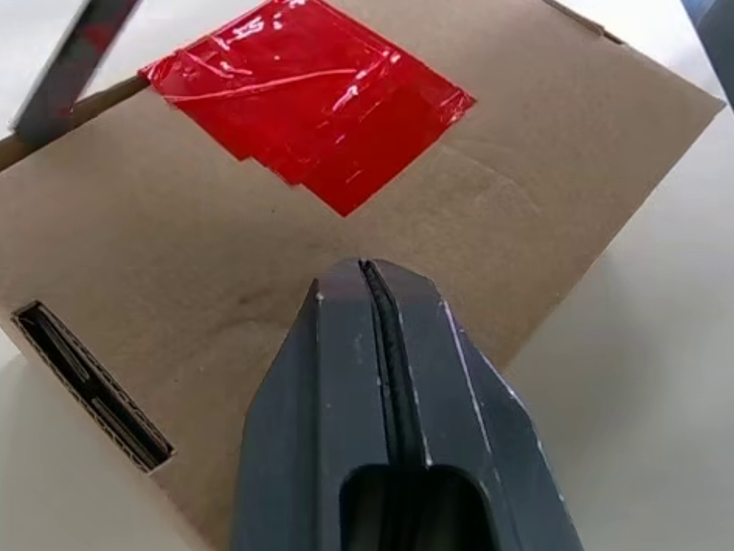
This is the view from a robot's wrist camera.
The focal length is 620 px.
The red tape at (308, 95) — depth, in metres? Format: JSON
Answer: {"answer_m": 0.131}
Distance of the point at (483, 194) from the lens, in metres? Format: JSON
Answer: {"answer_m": 0.125}
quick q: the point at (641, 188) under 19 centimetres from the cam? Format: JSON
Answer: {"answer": true}
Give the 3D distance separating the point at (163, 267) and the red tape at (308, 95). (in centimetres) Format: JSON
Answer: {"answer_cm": 5.2}
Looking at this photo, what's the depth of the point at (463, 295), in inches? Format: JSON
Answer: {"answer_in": 4.4}
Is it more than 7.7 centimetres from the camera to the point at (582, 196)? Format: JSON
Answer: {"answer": true}
